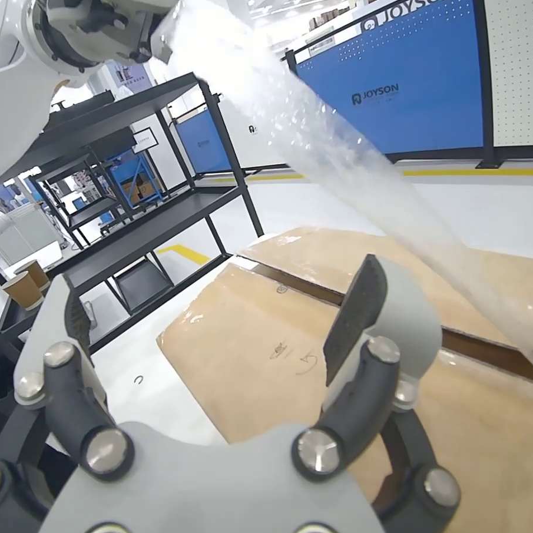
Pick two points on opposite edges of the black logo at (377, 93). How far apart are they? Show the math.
True span: about 30.4 cm
Edge pixels: (352, 100), (398, 88)
Span in pixels = sqrt((398 - 352)^2 + (100 - 88)^2) = 48 px
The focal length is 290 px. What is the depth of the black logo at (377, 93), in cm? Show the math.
Distance = focal length * true span / span in pixels = 290 * 30.4 / 48 = 183.7 cm
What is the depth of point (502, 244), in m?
1.146
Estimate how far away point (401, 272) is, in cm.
8.6
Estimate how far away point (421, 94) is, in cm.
168.2
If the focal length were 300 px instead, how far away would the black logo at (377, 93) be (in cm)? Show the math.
Distance = focal length * true span / span in pixels = 300 * 30.4 / 48 = 190.0 cm
